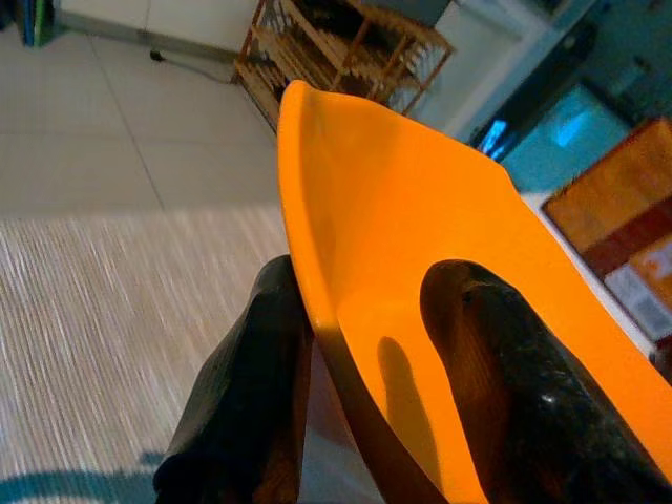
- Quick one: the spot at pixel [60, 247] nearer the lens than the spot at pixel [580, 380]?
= no
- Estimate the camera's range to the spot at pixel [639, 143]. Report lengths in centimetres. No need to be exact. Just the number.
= 36
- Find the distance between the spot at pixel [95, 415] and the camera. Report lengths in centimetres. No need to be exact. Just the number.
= 11
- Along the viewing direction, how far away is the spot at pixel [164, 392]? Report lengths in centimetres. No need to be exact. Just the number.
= 13
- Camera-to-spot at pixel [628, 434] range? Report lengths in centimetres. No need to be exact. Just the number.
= 6
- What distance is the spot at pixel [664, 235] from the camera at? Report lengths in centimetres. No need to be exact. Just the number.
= 35
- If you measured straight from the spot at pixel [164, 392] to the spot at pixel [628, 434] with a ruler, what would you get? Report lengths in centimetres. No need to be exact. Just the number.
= 11
